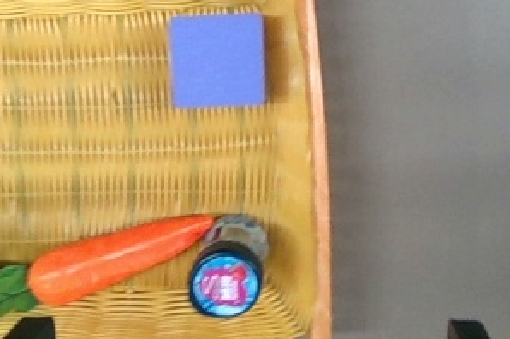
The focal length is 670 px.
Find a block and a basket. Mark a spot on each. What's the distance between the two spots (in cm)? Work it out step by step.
Block: at (216, 50), depth ≈ 43.6 cm
Basket: at (50, 139), depth ≈ 50.5 cm
Gap in the image plane ≈ 14.8 cm
Depth gap = 50.5 - 43.6 = 6.9 cm
Straight-line distance = √(gap in the image plane² + depth gap²) = √(14.8² + 6.9²) = 16.3 cm
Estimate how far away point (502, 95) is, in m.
0.506
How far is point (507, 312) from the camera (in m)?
0.522
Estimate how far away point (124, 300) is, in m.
0.510
